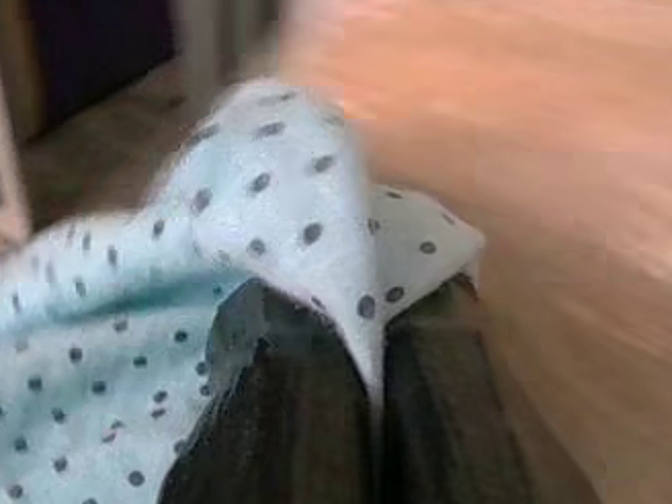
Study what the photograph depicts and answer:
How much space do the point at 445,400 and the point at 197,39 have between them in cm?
74.1

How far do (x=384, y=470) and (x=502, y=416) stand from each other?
10 millimetres

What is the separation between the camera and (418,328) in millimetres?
74

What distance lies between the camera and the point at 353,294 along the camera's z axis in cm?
7.5

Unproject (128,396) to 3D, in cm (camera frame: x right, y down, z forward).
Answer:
(-2.7, 1.8, 10.5)

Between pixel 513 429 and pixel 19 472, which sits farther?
pixel 19 472

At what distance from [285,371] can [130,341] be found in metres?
0.043

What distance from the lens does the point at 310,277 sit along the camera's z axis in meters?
0.077

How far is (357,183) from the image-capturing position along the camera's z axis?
0.083 meters

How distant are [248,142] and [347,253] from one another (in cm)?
2.3

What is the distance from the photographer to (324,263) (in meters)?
0.077

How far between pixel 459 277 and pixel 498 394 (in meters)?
0.026

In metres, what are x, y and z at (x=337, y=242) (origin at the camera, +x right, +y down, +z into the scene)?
(0.000, -0.001, 0.078)

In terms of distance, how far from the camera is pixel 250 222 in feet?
0.274

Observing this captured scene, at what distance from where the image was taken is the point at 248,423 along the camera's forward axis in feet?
0.213

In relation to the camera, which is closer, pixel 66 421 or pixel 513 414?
pixel 513 414

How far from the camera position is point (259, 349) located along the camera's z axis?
0.232 ft

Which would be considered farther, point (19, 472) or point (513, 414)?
point (19, 472)

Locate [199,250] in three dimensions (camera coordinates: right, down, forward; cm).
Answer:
(-1.6, 0.0, 9.3)

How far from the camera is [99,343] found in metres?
0.107
